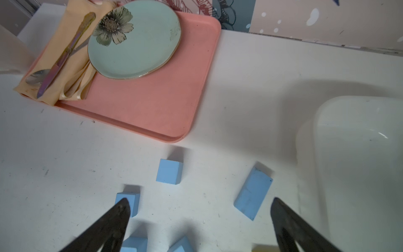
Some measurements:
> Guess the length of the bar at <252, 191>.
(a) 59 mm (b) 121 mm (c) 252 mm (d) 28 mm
a
